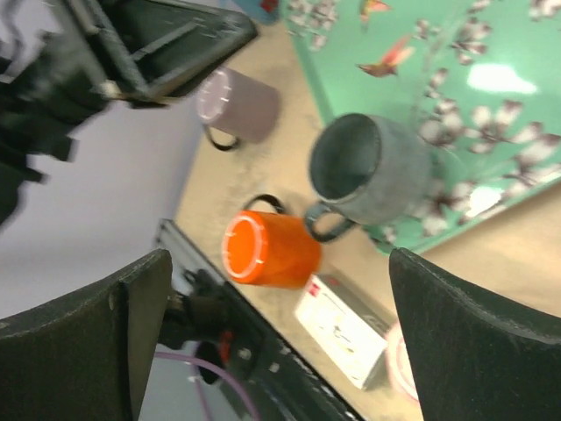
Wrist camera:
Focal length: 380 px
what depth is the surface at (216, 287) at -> 58.8 cm
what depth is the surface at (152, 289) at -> 12.7 cm
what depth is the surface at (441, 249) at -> 34.0 cm
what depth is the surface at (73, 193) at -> 66.4 cm
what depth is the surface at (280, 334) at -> 48.3 cm
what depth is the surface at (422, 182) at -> 33.5 cm
